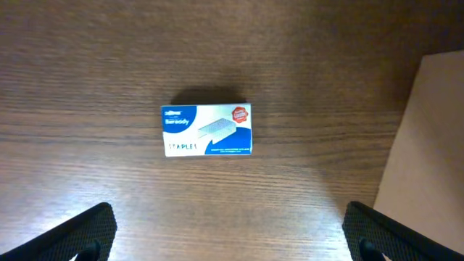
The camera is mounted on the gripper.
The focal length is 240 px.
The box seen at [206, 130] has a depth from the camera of 0.136 m.
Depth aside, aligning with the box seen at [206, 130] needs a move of 0.014 m to the left and 0.013 m up.
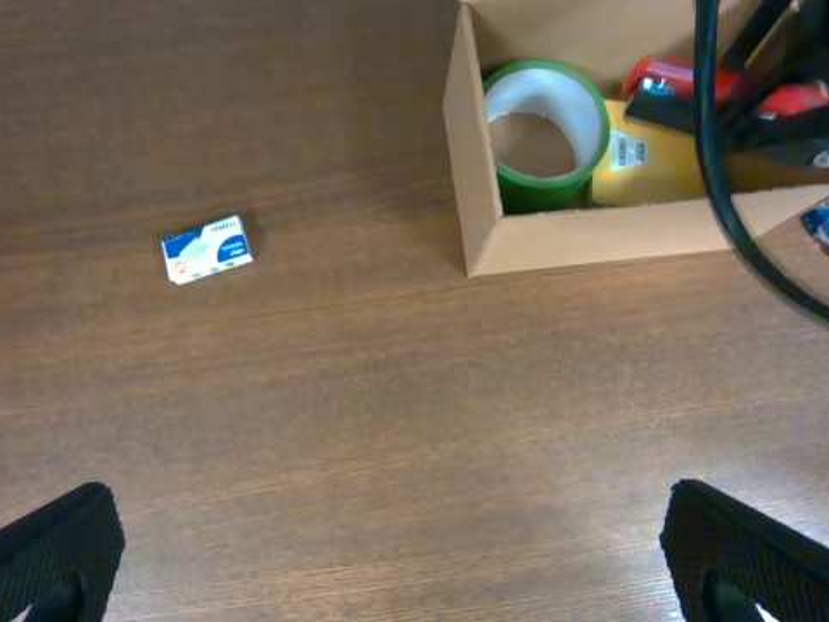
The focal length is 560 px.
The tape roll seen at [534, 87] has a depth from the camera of 0.372 m.
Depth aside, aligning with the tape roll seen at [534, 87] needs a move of 0.089 m to the right and 0.043 m up.
